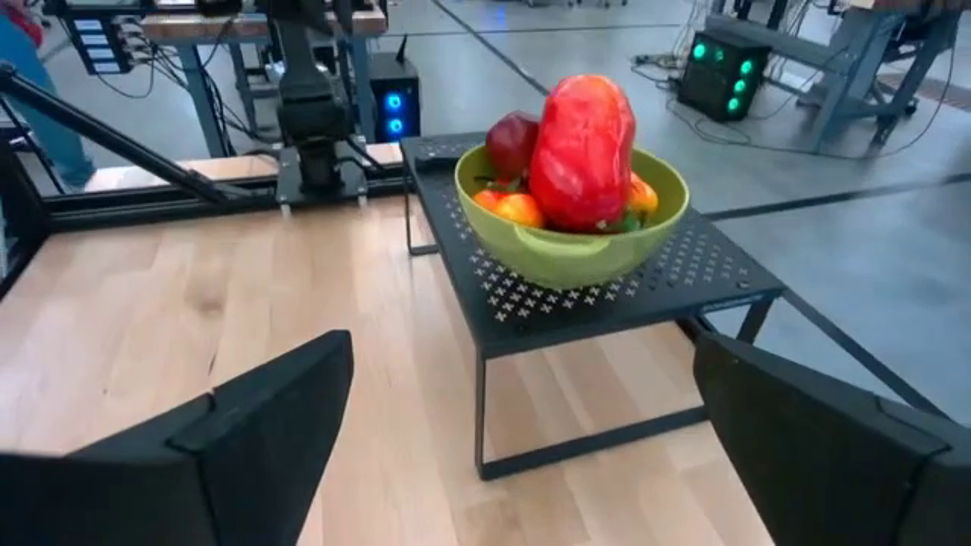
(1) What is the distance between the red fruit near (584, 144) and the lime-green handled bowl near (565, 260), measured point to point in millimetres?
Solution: 64
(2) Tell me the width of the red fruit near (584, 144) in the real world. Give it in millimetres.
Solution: 52
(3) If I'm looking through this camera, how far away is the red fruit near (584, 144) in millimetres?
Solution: 269
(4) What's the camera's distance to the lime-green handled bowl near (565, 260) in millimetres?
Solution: 270
